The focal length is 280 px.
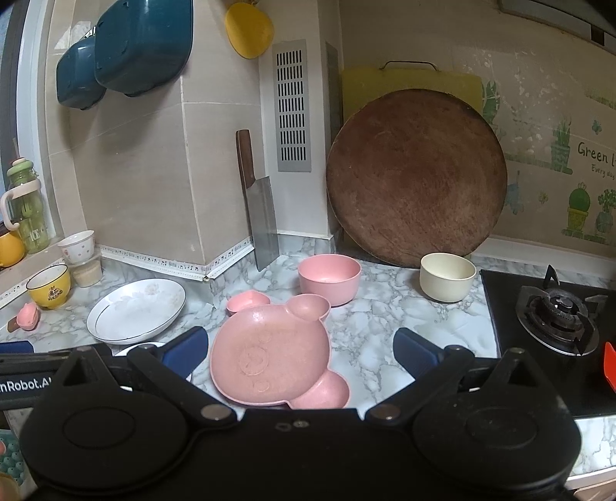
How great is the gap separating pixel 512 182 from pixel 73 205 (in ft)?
3.80

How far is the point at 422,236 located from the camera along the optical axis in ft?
1.88

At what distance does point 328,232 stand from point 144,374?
0.61 m

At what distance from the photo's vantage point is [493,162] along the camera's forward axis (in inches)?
17.63

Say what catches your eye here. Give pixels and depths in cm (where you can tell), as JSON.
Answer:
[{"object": "pink bear-shaped plate", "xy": [269, 355], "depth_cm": 39.5}, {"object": "stove", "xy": [554, 326]}]

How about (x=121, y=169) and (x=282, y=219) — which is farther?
(x=282, y=219)

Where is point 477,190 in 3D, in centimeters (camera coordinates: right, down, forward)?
(35.2, -14.3, 48.6)

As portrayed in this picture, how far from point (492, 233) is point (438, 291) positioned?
304 millimetres

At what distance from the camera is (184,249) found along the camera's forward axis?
1.671 ft

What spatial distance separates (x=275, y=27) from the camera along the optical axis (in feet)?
1.58

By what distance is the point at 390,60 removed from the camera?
0.54 metres

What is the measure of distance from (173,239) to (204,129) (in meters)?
0.21

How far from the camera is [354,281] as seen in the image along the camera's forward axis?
481 millimetres

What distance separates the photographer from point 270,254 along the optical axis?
0.67 meters

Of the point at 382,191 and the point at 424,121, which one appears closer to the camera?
the point at 424,121

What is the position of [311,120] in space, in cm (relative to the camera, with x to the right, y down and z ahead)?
(2.1, -29.9, 55.5)

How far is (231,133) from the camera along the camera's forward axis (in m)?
0.51

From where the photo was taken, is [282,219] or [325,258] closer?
[325,258]
